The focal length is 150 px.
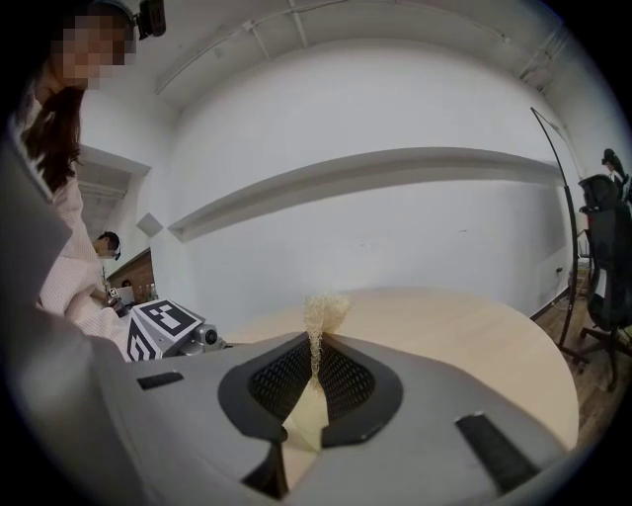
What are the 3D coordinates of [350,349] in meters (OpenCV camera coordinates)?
(0.019, 0.057, 0.081)

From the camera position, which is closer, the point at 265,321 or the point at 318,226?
the point at 265,321

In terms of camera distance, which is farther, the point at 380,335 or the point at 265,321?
the point at 265,321

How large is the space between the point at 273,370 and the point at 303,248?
2.712ft

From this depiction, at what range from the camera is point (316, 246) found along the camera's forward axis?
2.844ft

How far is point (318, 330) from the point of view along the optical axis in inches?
4.07

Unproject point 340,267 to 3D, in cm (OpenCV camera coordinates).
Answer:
(12.7, 6.3, 84.2)

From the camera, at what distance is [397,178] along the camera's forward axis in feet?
2.50

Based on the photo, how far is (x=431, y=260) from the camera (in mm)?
745

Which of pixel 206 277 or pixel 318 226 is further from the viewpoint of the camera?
pixel 206 277

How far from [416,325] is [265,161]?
1.05 metres

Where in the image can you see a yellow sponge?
(324, 310)

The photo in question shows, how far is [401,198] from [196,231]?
1580 millimetres

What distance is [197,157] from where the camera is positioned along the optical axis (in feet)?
2.96

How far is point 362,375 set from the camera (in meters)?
0.06

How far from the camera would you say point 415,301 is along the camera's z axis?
19.49 inches

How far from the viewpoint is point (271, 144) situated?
0.76 meters

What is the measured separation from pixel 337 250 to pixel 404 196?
0.51 m
